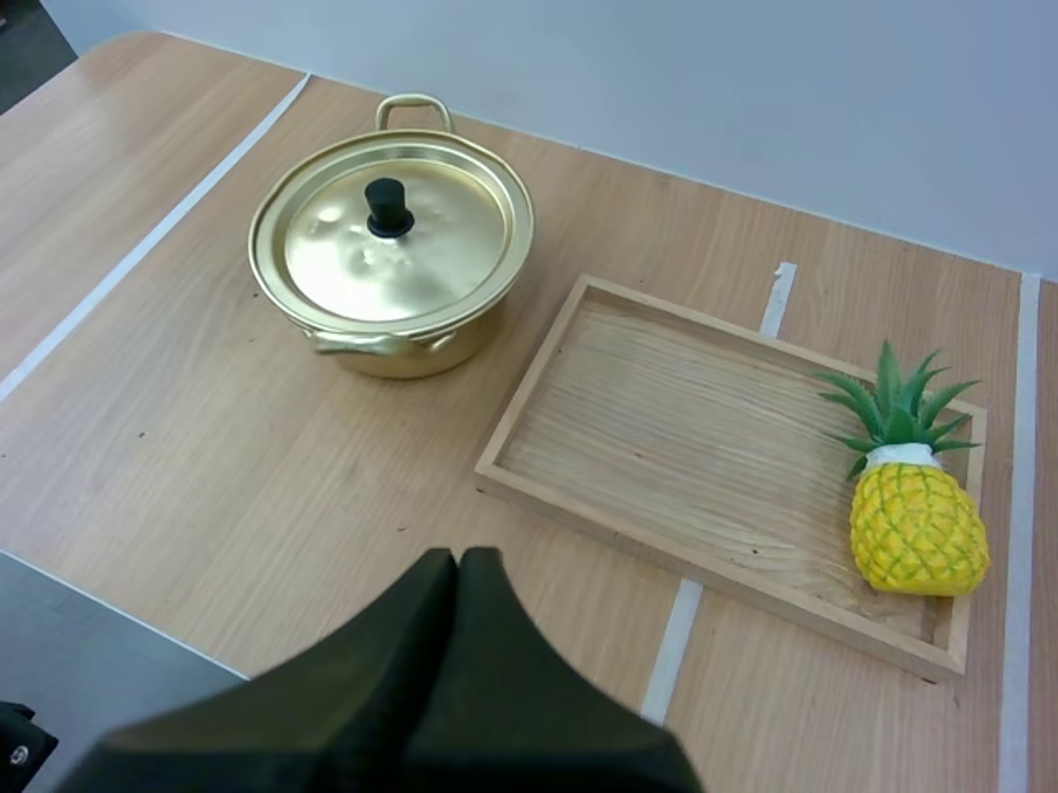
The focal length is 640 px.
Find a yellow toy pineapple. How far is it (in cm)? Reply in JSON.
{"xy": [915, 521], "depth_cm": 30.0}
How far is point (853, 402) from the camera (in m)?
0.362
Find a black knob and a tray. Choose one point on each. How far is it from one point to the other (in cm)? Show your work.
Black knob: pixel (389, 205), depth: about 36.0 cm
Tray: pixel (695, 428), depth: about 38.7 cm
Difference across the image: about 21.9 cm
Depth difference = 38.7 - 36.0 = 2.7 cm
Straight-line distance = sqrt(difference across the image^2 + depth difference^2) = sqrt(21.9^2 + 2.7^2) = 22.1 cm
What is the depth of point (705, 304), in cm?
44.7
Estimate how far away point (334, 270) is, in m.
0.370
